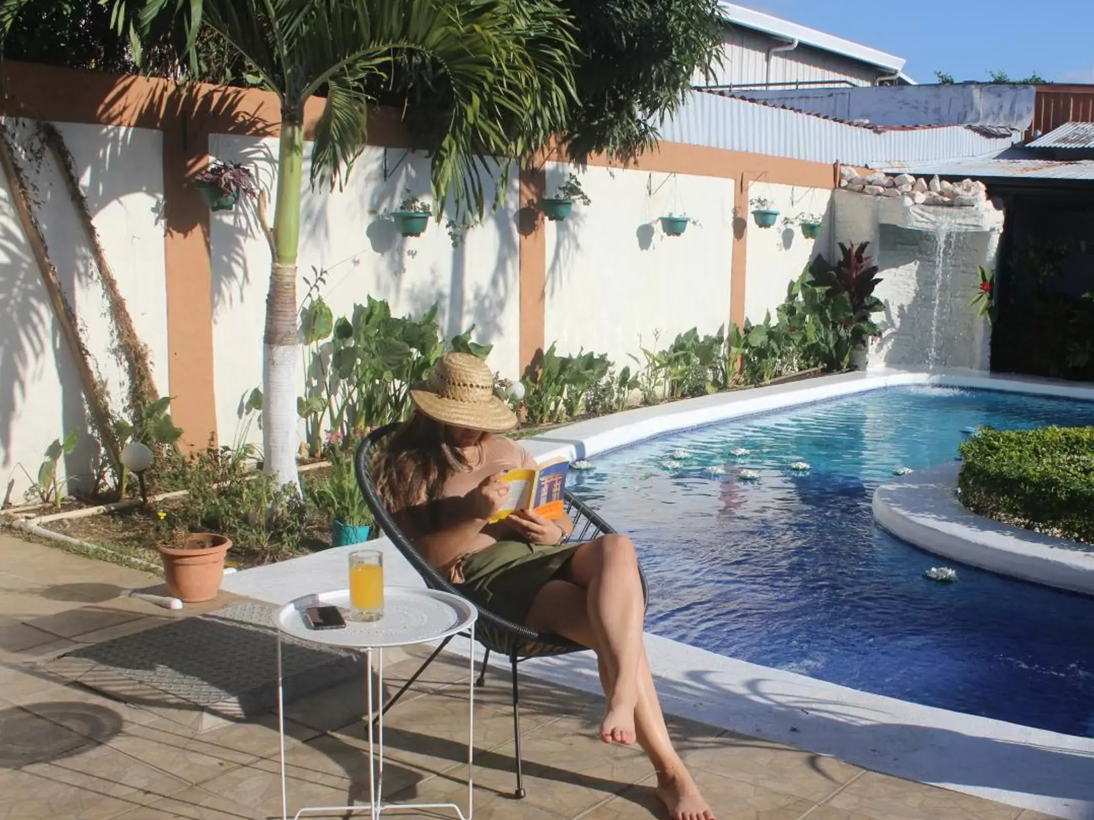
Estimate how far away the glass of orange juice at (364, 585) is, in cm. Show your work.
Opposite edges: (365, 549), (367, 622)
Real span ≈ 22.1 cm
Apparent span = sqrt((367 - 365)^2 + (622 - 549)^2) = 73 px
Focal length ≈ 1300 px
Depth = focal length * real span / apparent span = 1300 * 22.1 / 73 = 393.6 cm
